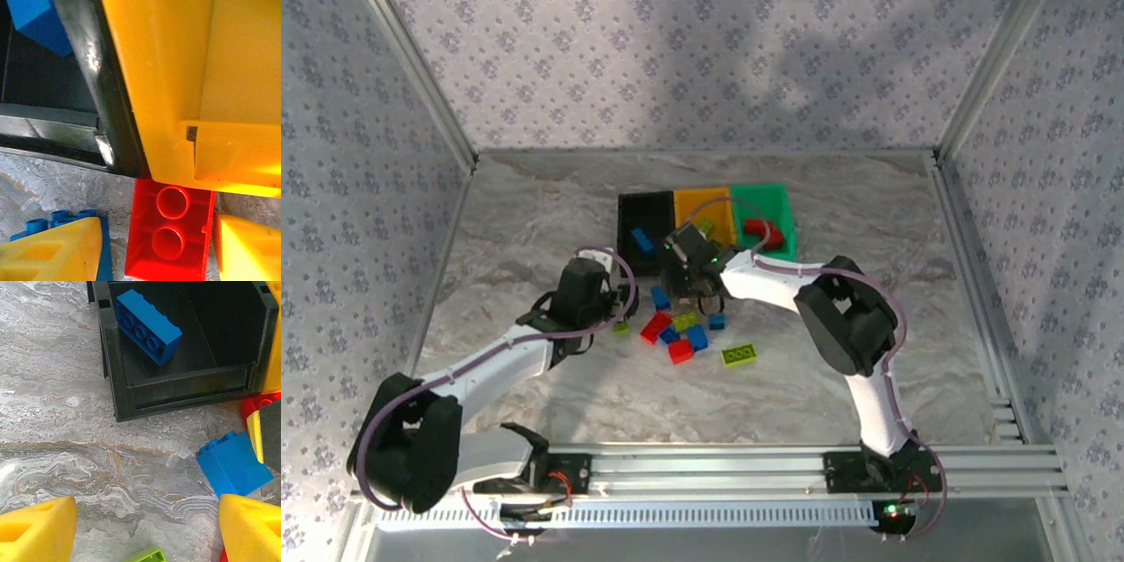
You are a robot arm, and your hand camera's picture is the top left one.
Q1. How much do the fingers need to go left or right to get in line with the upside-down red brick at (171, 234)?
A1. right: 0.006 meters

Q2. How much higher or lower than the tool line is the upside-down red brick at (171, 234), as seen by the wrist camera?
A2. down: 0.005 meters

